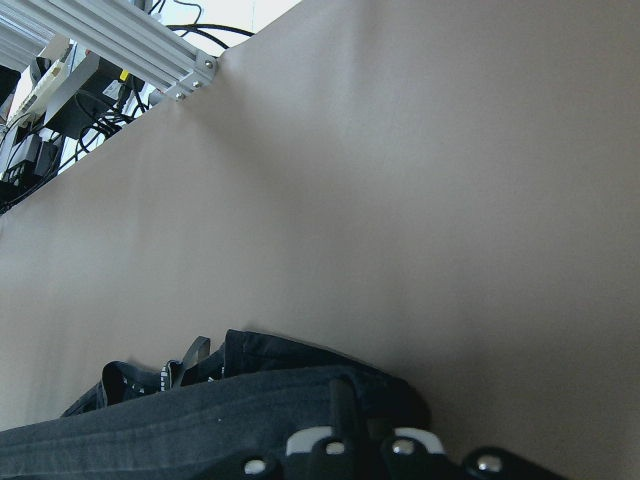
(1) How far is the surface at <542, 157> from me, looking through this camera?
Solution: 26.3 cm
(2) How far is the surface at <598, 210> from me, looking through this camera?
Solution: 23.0 cm
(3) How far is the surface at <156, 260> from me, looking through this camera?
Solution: 52.9 cm
